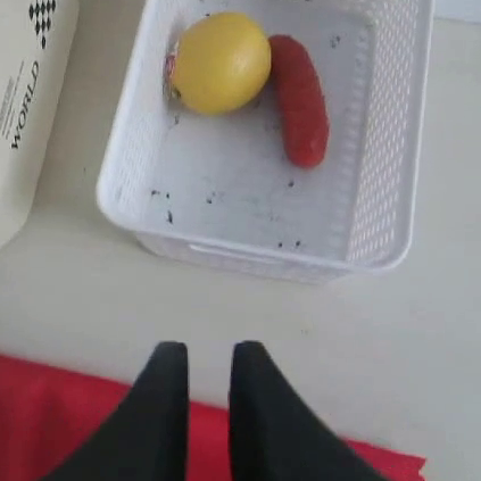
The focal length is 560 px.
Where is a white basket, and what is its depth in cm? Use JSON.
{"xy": [266, 125], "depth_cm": 36.2}
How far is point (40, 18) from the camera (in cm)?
30.5
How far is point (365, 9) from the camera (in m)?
0.376
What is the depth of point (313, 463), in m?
0.073
